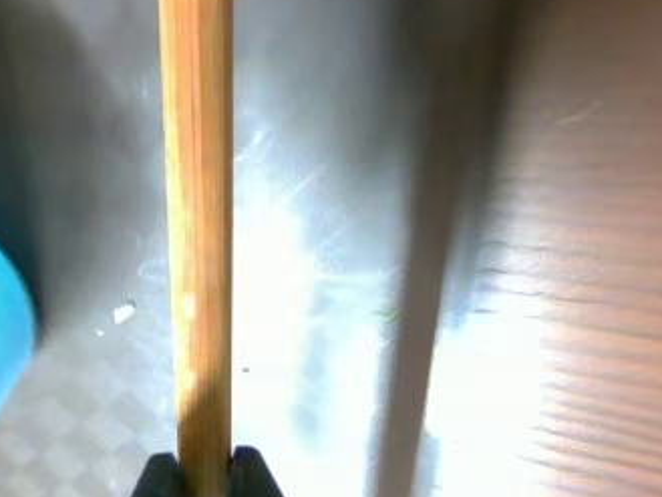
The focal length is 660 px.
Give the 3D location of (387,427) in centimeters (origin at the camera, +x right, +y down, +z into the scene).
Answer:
(1.3, 4.2, 15.7)

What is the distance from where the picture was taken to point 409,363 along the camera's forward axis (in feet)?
0.486

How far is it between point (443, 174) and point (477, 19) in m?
0.028

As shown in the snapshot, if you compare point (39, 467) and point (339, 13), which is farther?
point (39, 467)

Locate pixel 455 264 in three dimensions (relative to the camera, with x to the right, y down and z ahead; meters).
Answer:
(0.024, 0.003, 0.136)

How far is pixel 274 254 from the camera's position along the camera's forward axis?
142 mm

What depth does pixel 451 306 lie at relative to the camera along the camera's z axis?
14.1 cm

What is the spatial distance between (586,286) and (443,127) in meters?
0.041

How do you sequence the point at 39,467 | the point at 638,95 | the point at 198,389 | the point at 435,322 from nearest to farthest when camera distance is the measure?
the point at 198,389
the point at 638,95
the point at 435,322
the point at 39,467

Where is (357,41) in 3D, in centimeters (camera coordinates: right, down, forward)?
(0.4, -3.7, 12.0)

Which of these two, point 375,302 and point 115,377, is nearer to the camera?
point 375,302

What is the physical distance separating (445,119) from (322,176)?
0.99 inches

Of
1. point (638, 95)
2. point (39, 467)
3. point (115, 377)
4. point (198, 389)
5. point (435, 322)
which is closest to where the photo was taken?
point (198, 389)

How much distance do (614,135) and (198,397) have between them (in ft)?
0.274

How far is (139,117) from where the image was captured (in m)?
0.134

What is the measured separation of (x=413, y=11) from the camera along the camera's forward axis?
11.7 centimetres

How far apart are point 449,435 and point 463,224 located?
2.10 inches

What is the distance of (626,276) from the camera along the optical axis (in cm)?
13.2

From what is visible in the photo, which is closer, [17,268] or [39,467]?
[17,268]

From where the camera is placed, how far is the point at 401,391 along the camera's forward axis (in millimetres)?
152

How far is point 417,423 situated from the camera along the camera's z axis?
0.155m

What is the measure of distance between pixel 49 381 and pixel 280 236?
8.7 centimetres

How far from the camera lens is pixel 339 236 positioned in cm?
13.8
